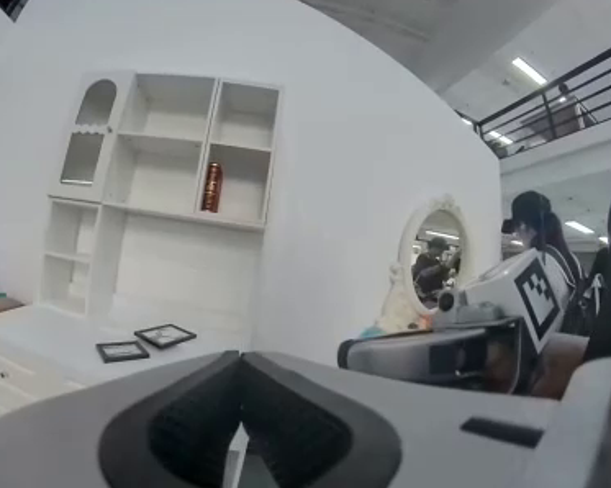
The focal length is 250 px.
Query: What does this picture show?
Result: It shows a mostly empty white shelving unit beside an oval mirror in a bright indoor space, seen from above a dark gripper, with a person off to the right.
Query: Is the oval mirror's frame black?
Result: No, the mirror's frame is white.
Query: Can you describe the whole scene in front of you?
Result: A white shelving unit with a small arched cabinet door stands against a white wall, with a shiny reddish-brown cylindrical item on one of its shelves and two dark-framed pieces lying on the surface below. To the right are an ornate white oval mirror and a person with a ponytail wearing dark headgear. My gripper fills the bottom of the view, and a railing and ceiling lights can be seen in the upper right.
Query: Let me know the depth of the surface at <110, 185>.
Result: Around 83 centimetres.
